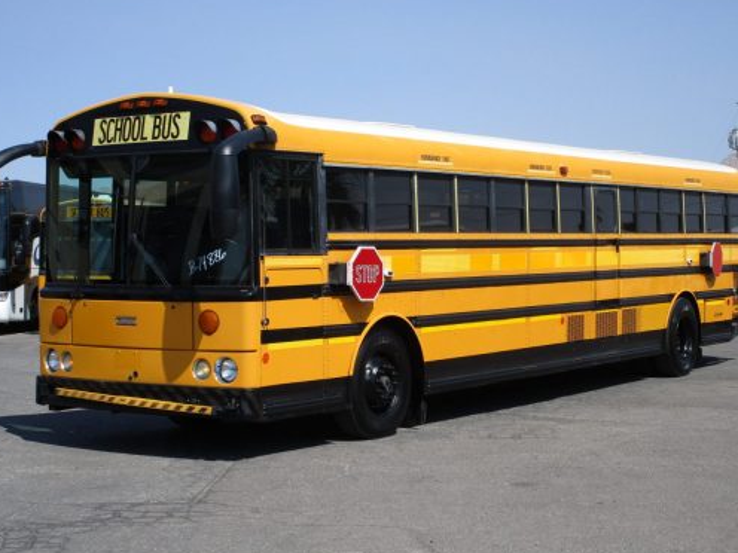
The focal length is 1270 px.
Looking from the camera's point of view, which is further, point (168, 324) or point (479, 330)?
point (479, 330)

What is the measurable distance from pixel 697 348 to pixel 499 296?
4995mm

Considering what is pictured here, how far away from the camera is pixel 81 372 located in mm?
9973

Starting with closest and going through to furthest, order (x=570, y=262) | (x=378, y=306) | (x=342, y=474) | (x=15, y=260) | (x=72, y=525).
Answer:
(x=72, y=525), (x=342, y=474), (x=378, y=306), (x=570, y=262), (x=15, y=260)

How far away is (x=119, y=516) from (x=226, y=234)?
6.54ft

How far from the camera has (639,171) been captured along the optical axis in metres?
14.8

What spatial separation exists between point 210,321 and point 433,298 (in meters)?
2.59

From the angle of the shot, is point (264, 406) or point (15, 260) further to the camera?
point (15, 260)

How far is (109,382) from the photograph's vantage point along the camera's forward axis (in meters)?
9.78

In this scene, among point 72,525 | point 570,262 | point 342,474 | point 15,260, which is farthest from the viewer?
point 15,260

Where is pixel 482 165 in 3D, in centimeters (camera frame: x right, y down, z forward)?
(106, -103, 1180)

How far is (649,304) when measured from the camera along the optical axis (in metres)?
14.9

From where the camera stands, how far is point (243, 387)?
9129mm

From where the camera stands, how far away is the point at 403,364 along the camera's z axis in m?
10.9

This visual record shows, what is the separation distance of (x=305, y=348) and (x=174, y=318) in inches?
40.4

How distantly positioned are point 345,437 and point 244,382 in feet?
5.63

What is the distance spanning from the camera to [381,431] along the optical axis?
10.5 metres

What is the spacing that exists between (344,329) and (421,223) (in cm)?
145

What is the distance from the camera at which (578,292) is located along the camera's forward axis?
1341 centimetres

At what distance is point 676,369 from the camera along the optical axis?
612 inches

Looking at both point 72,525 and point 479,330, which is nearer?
point 72,525

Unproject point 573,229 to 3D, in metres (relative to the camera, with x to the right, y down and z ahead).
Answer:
(2.16, -0.49, 13.37)

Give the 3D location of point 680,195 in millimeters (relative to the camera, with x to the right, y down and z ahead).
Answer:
(3856, -1003, 15665)
